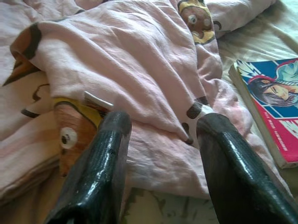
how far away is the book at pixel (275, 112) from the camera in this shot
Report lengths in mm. Depth: 221 millimeters.
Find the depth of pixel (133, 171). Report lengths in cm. 12.7 centimeters from the camera.
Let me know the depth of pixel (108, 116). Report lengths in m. The depth is 0.105 meters.
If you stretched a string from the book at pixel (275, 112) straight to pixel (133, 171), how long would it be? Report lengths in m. Close to 0.190 meters.
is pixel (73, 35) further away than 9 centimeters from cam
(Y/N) Y.
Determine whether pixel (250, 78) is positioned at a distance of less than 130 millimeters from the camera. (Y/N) N.
